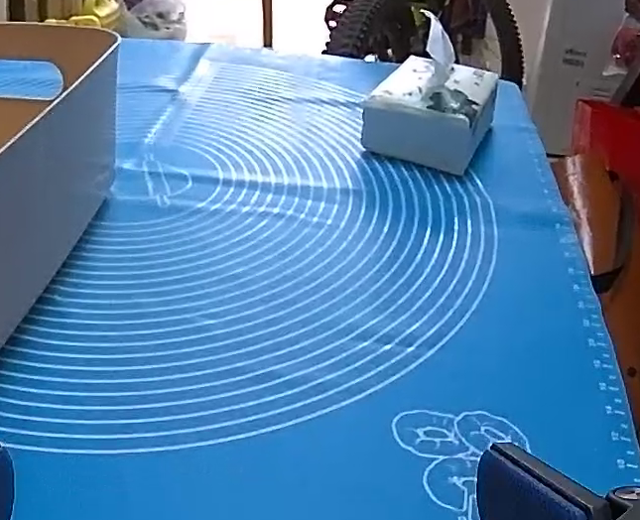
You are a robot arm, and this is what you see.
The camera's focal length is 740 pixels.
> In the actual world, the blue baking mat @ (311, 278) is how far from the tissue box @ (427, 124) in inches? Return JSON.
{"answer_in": 7.3}
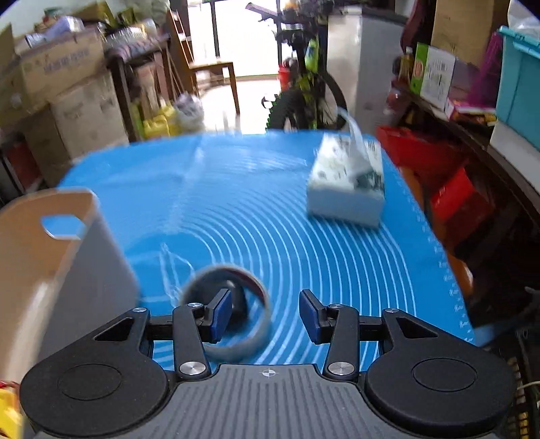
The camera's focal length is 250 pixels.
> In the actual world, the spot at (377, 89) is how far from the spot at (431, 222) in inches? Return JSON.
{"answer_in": 35.0}
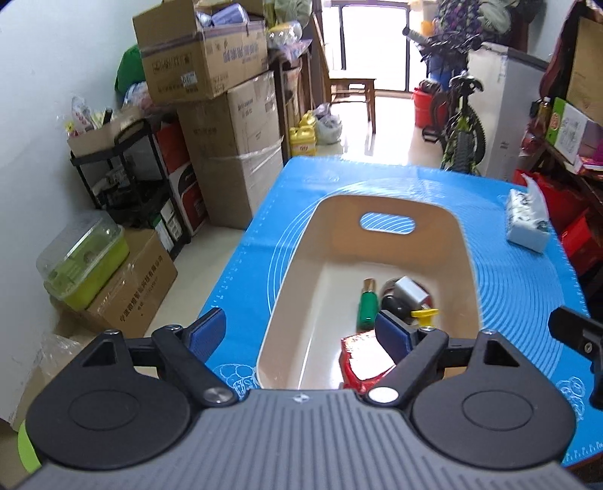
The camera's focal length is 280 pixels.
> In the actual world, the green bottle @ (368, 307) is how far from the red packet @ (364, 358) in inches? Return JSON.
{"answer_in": 3.5}
